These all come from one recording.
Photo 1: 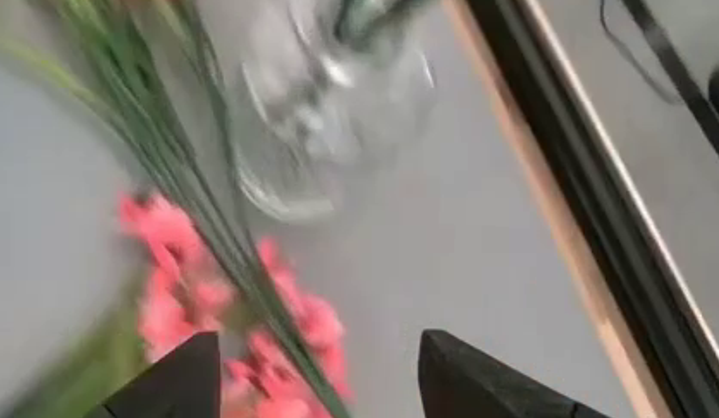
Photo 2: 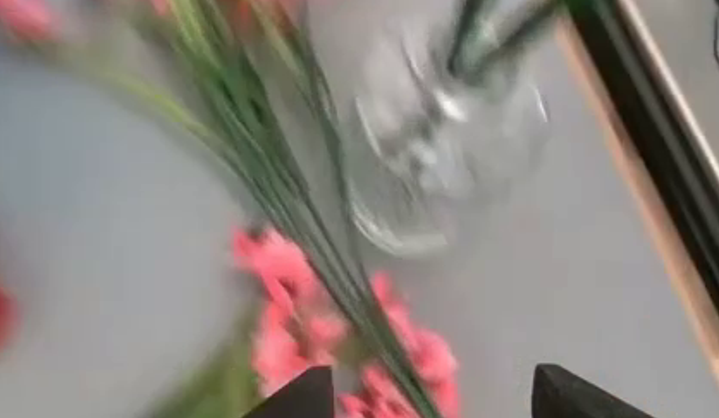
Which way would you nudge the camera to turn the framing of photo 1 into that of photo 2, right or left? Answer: left
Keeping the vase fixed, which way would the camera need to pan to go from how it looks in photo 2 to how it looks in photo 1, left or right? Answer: right
